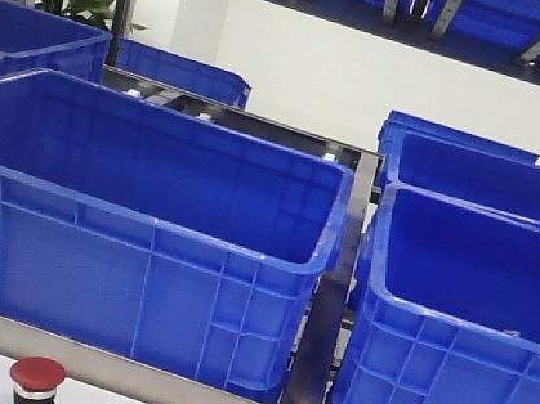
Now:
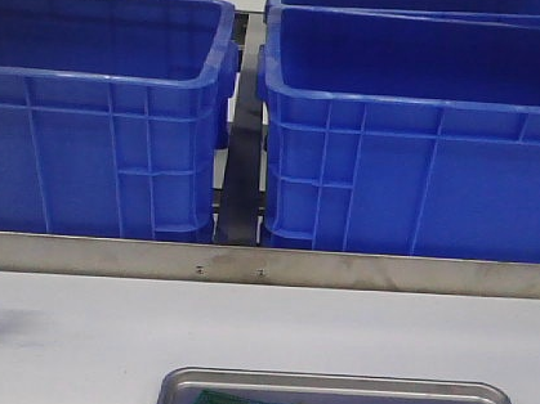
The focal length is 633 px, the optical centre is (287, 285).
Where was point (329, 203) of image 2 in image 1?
[400, 403]
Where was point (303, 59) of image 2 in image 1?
[405, 234]
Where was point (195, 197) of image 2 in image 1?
[274, 360]
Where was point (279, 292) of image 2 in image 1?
out of view
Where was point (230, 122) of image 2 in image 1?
hidden
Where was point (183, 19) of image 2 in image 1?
[304, 174]
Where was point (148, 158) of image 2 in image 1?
[242, 320]
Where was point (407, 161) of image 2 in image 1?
[487, 387]
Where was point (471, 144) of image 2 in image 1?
out of view
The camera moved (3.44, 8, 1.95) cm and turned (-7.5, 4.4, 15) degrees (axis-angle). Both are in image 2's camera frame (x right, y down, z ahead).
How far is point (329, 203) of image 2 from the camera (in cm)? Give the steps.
Match in image 1: (400, 403)
Lens distortion: small
Corrected for the turn = (400, 403) rotated by (7.5, -4.4, -15) degrees = (365, 293)
Disparity in y = 293 - 203 = 90 px
Pixels from centre = 293 - 285 = 8 px
Depth = (focal length * move down - pixels from centre * move ahead) / disparity = (633 * 8 - 8 * 1.95) / 90 = (5064 - 15.6) / 90 = 5048.4 / 90 = 56.1 cm
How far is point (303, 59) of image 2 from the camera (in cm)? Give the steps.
Match in image 1: (405, 234)
Lens distortion: small
Corrected for the turn = (405, 234) rotated by (7.5, -4.4, -15) degrees = (330, 128)
Disparity in y = 128 - 59 = 69 px
Pixels from centre = 128 - 285 = -157 px
Depth = (focal length * move down - pixels from centre * move ahead) / disparity = (633 * 8 - (-157) * 1.95) / 69 = (5064 - (-306.15)) / 69 = 5370.15 / 69 = 77.8 cm
